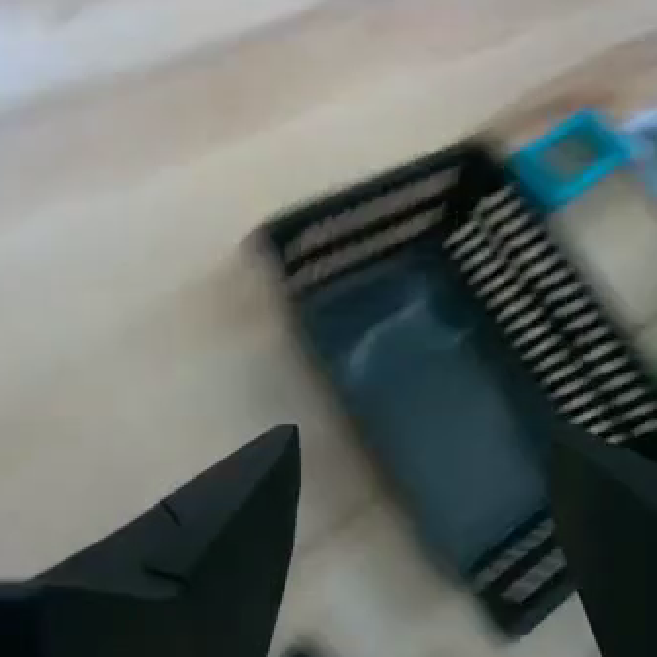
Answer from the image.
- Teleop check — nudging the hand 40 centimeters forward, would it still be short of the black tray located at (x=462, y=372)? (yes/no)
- no
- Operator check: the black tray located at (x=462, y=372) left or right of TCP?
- right
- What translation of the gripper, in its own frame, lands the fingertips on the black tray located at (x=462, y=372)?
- right by 2.9 centimeters, then down by 5.1 centimeters, then forward by 15.3 centimeters
